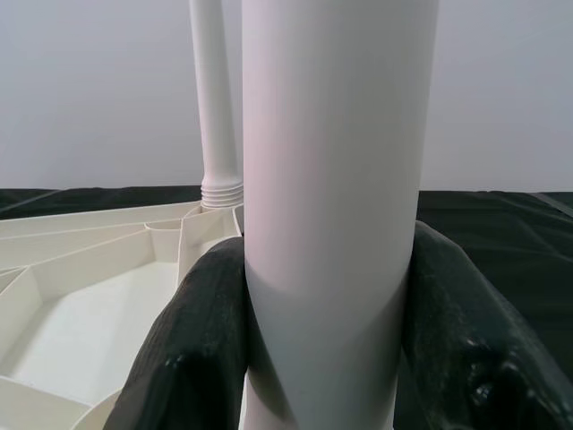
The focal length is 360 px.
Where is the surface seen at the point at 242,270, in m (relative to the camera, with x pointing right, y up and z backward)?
(-0.009, -0.012, -0.075)

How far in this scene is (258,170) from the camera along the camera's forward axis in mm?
69

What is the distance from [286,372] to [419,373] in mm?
25

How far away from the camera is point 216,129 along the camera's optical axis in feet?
1.135

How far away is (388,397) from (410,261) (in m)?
0.032

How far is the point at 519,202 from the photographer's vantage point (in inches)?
22.66

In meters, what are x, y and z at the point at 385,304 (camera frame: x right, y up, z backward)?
(0.019, -0.018, -0.069)

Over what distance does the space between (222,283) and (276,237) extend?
1.4 centimetres

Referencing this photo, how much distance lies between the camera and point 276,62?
0.062m

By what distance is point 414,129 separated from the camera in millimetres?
65

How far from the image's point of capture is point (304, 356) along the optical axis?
0.229 feet

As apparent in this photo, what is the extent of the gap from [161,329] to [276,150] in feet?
0.120

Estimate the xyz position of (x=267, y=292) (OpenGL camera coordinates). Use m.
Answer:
(-0.004, -0.016, -0.070)

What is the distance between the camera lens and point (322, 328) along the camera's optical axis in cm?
6.8

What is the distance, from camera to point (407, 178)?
66mm

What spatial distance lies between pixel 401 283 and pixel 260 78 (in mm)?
47

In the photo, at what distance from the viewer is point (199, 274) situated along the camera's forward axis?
7.1 centimetres
